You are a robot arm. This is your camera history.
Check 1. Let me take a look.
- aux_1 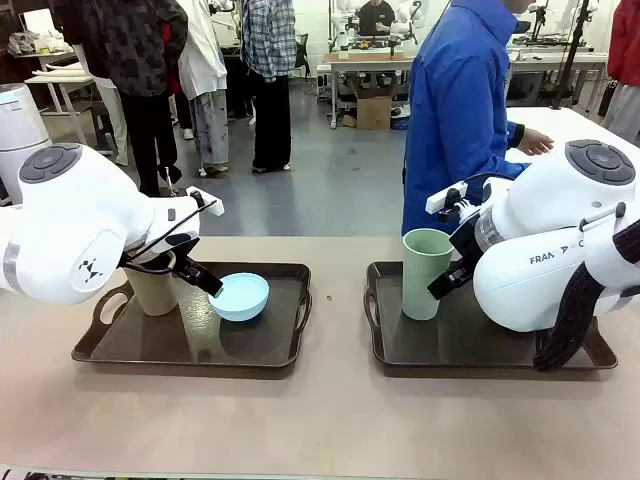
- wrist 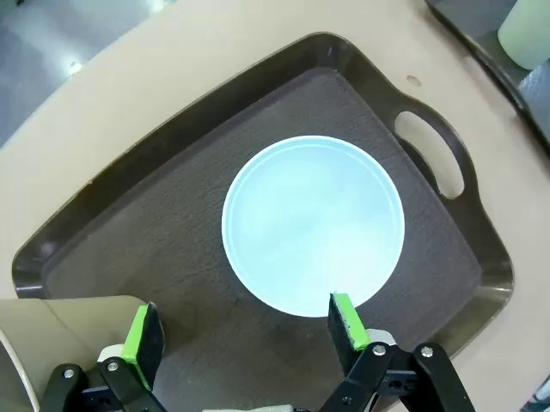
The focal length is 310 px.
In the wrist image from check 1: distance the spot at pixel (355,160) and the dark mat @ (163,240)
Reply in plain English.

About 15.9 centimeters.

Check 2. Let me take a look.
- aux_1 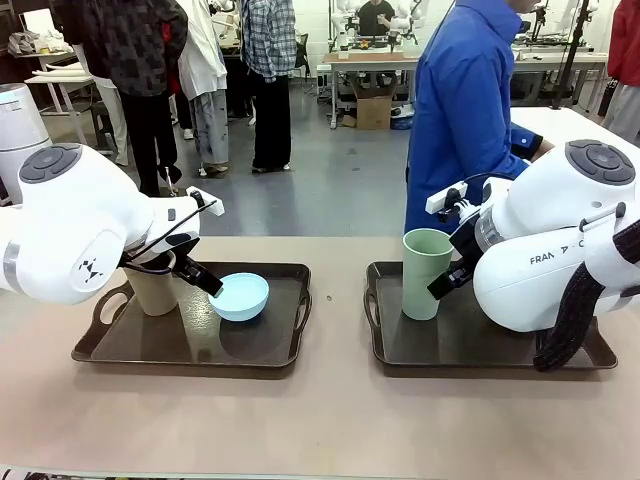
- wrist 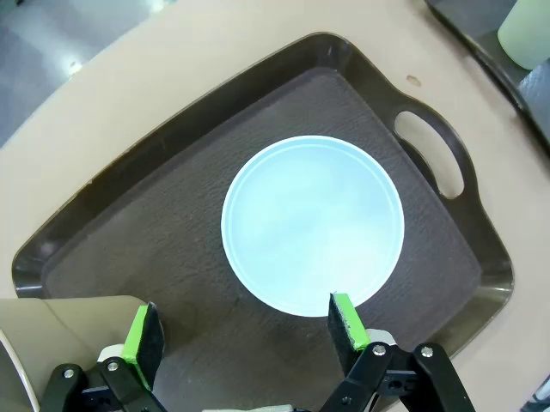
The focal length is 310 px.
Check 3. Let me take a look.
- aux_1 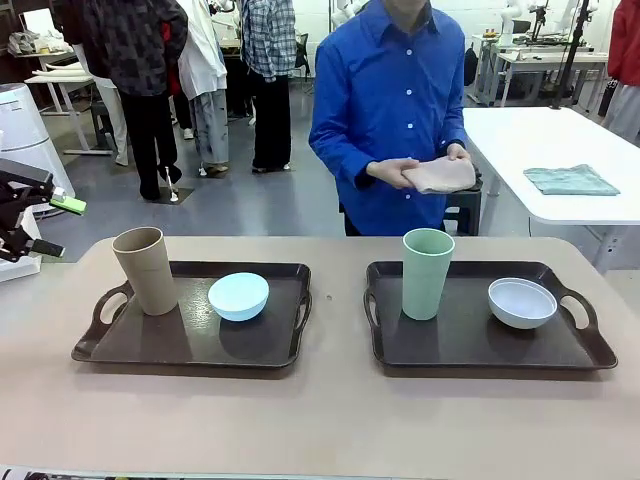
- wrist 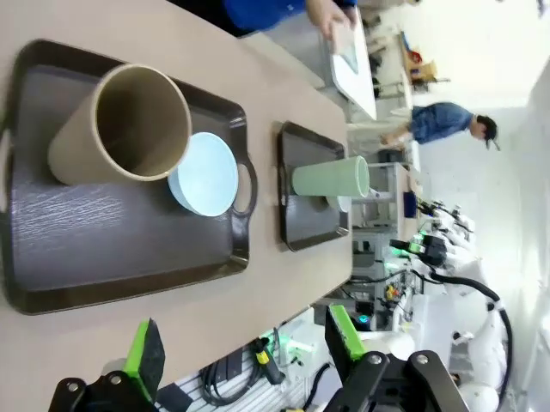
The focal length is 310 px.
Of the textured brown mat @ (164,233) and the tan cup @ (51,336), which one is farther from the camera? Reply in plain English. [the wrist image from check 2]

Farther: the textured brown mat

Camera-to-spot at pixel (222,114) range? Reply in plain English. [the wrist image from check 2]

25.2 centimeters from the camera.

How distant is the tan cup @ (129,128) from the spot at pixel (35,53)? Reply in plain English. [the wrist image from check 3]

Roughly 14.8 centimeters in a straight line.

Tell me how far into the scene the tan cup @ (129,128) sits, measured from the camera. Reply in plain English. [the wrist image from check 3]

Estimated at 28.2 centimeters.

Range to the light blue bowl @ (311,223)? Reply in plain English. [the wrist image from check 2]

That's 18.9 centimeters.

